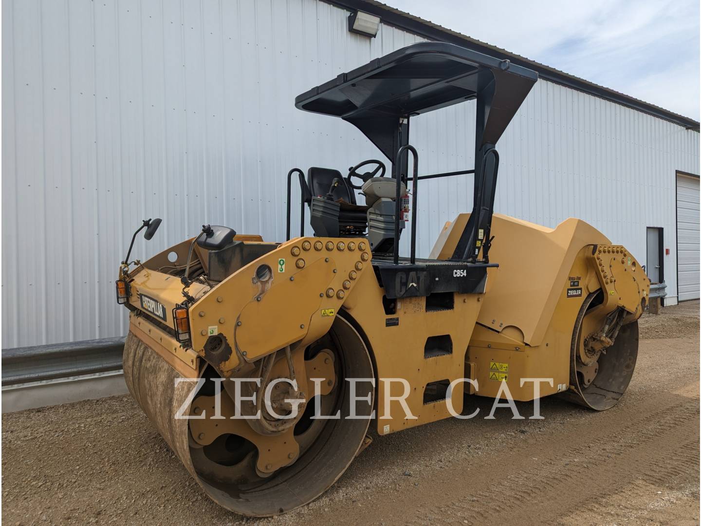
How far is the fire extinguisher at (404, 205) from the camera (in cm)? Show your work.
Edges: (406, 190), (405, 221)
Physical size ≈ 23.4 cm
Size in the image = sqrt((406 - 405)^2 + (221 - 190)^2) = 31 px
Focal length ≈ 490 px
Depth = focal length * physical size / size in the image = 490 * 23.4 / 31 = 369.9 cm
